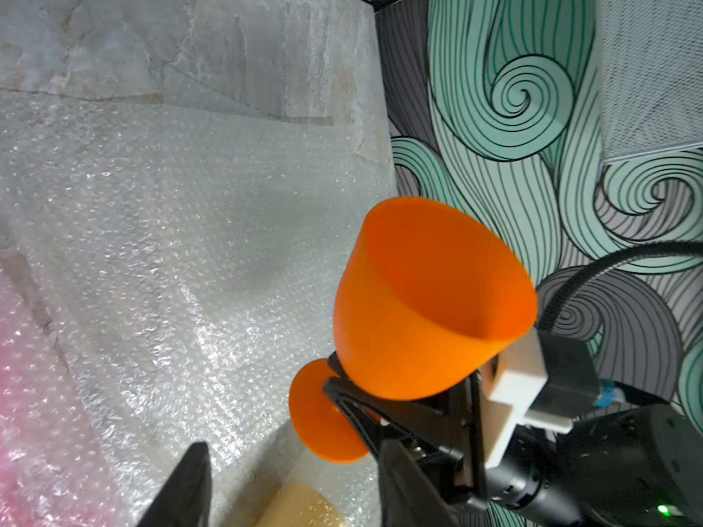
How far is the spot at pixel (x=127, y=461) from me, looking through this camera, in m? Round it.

0.26 m from the camera.

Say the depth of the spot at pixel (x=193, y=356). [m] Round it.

The spot at pixel (x=193, y=356) sits about 0.30 m away.

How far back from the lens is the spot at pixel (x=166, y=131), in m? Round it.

Roughly 0.28 m from the viewpoint.

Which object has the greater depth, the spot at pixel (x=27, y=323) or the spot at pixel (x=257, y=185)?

I think the spot at pixel (x=257, y=185).

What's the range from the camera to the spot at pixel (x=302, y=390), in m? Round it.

Somewhere near 0.28 m.

